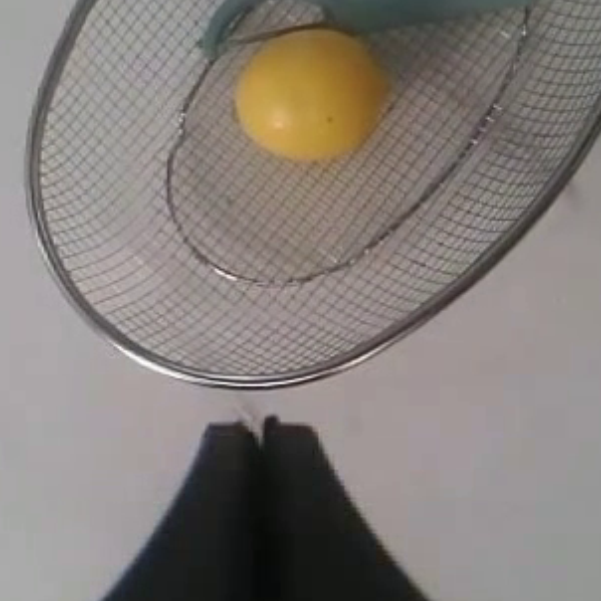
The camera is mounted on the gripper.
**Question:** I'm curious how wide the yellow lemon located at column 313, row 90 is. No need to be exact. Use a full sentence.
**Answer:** Width-wise, the yellow lemon located at column 313, row 90 comes in at 6 cm.

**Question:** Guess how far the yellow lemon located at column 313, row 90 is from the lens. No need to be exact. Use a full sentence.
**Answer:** Measured from the camera, the yellow lemon located at column 313, row 90 is 40 cm away.

